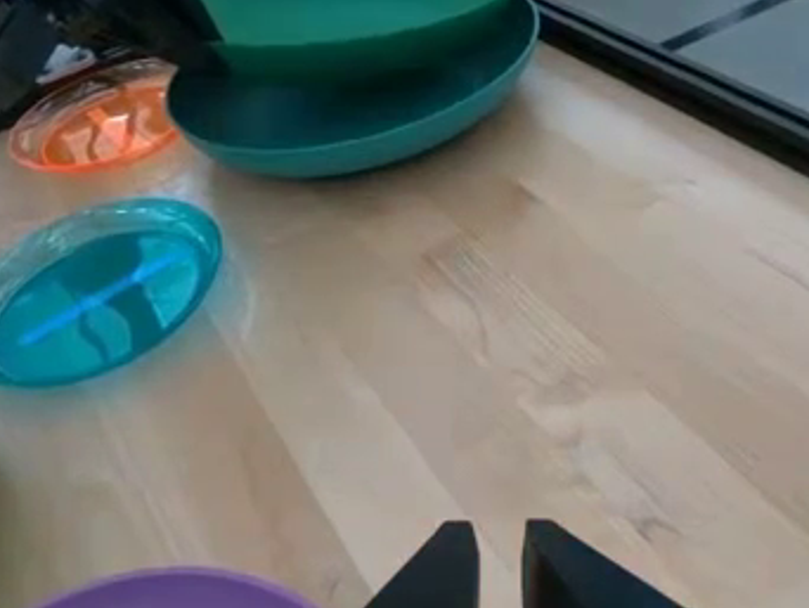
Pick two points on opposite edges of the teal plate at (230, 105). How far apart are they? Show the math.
Real span ≈ 20.3 cm
Opposite edges: (190, 140), (529, 61)
Apparent span = √((529 - 190)² + (140 - 61)²) = 348 px
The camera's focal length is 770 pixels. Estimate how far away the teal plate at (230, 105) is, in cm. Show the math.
Distance from the camera = focal length · real span / apparent span = 770 · 20.3 / 348 = 44.9 cm
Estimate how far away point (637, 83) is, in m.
0.47
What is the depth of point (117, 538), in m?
0.31
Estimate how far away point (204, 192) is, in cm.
47.9
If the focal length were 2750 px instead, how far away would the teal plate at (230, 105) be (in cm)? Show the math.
Distance from the camera = focal length · real span / apparent span = 2750 · 20.3 / 348 = 160.4 cm
